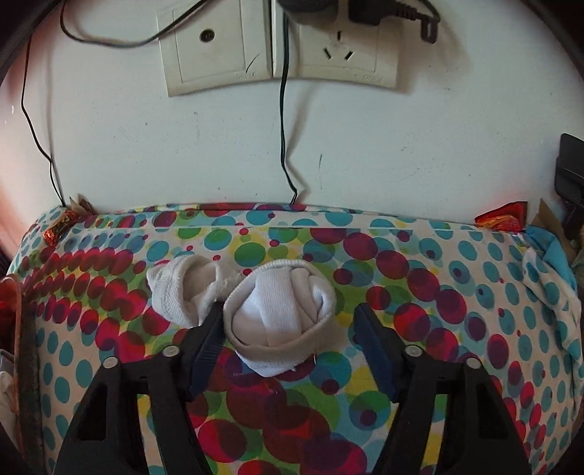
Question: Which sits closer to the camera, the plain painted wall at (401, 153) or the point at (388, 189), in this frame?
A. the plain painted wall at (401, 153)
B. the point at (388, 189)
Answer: A

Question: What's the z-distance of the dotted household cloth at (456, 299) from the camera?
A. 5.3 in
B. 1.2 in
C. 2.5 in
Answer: A

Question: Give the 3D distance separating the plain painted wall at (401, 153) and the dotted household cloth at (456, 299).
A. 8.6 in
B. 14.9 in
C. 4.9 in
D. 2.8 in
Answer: C

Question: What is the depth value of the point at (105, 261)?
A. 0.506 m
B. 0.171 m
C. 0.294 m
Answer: B

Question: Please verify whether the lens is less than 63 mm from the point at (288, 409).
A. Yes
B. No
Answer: B

